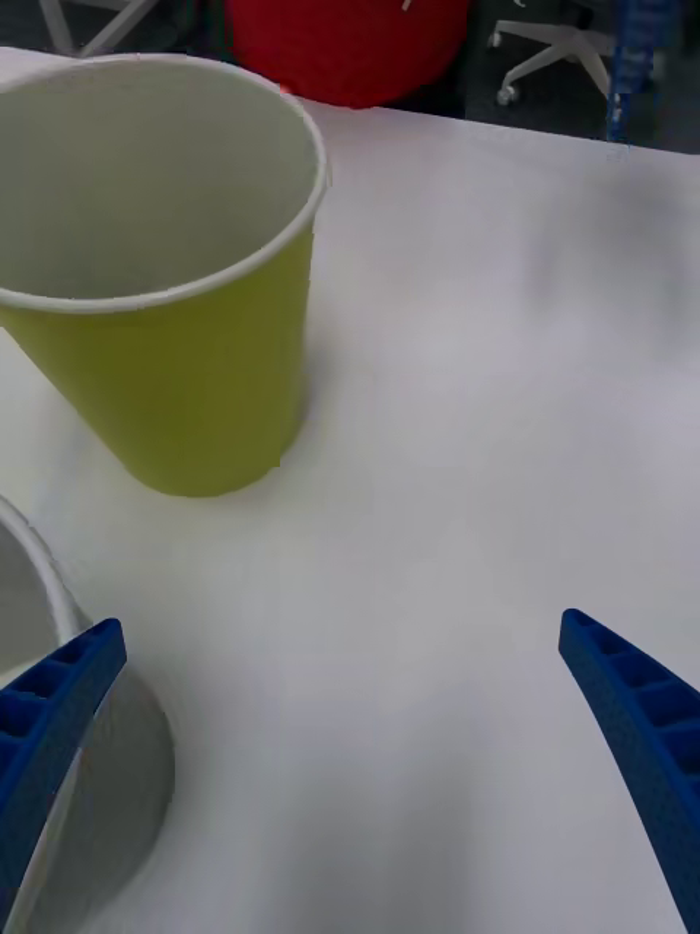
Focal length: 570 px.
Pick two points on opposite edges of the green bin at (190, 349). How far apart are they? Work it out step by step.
Real size ≈ 28.2 cm
Edge pixels: (163, 56), (163, 492)
Size in pixels = 492 - 56 = 436 px
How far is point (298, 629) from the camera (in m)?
0.401
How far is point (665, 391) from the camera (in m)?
0.512
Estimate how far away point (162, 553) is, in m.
0.426
